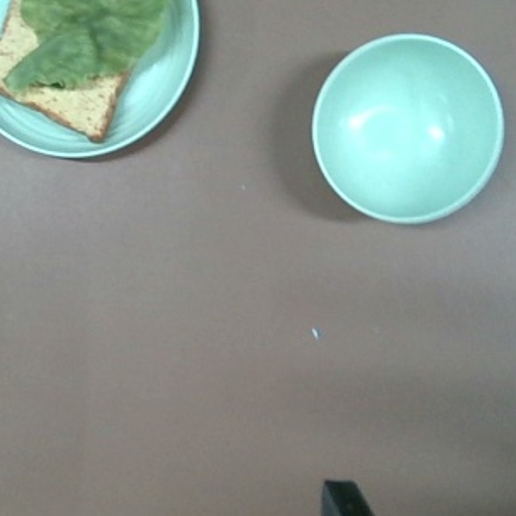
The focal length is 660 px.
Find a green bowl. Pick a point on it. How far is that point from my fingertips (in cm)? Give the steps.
Where the fingertips would meet: at (128, 515), depth ≈ 16.4 cm
Green bowl: at (408, 123), depth ≈ 51.5 cm
Forward = object depth - fingertip depth = 51.5 - 16.4 = 35.1 cm
Right of the fingertips ≈ 19.7 cm
Down from the fingertips ≈ -17.5 cm
Distance = sqrt(forward^2 + right^2 + down^2) = sqrt(35.1^2 + 19.7^2 + (-17.5)^2) = 43.9 cm
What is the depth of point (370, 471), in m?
0.547
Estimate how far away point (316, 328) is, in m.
0.543
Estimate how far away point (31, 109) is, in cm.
54.5
